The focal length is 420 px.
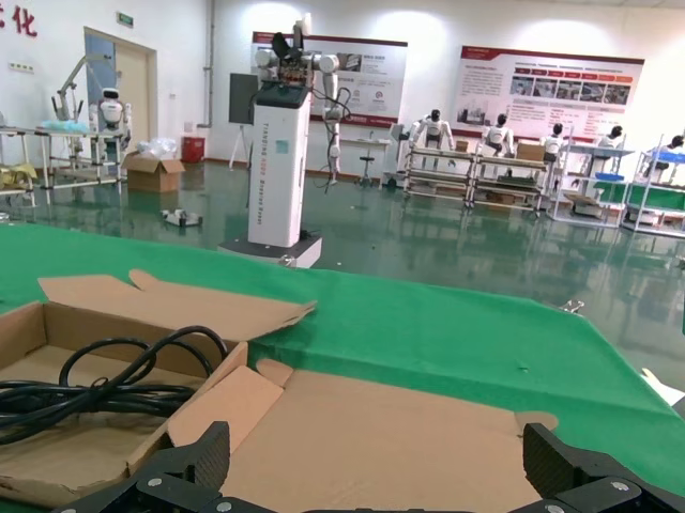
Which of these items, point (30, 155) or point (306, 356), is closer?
point (306, 356)

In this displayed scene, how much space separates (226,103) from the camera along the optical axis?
6.667 metres

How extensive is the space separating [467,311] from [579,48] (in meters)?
6.676

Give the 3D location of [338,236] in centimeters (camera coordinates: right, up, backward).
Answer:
(-5.8, 21.3, -400.0)

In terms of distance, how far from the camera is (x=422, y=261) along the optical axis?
3596 mm

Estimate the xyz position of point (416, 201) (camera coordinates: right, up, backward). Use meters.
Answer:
(1.019, 0.817, -5.947)

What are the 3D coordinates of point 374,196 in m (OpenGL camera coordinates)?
(0.415, 0.897, -5.982)

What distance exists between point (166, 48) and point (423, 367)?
6.938m

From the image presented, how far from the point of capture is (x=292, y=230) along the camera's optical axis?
2.695m

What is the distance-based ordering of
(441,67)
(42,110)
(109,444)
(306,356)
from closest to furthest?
(109,444) < (306,356) < (42,110) < (441,67)

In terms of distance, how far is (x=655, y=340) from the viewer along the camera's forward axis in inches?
102.35

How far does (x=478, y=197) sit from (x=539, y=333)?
568.5 cm

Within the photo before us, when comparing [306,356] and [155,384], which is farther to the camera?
[306,356]

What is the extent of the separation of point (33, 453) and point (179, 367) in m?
0.142

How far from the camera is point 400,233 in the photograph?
434.8 centimetres

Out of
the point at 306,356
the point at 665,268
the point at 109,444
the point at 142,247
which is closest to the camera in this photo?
the point at 109,444

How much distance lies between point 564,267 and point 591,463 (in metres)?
4.181

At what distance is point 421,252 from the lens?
3.820 metres

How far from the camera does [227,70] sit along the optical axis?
21.579 feet

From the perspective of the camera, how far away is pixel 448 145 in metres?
6.028

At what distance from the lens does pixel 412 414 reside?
0.417m

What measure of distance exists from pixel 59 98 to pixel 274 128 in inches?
155.42
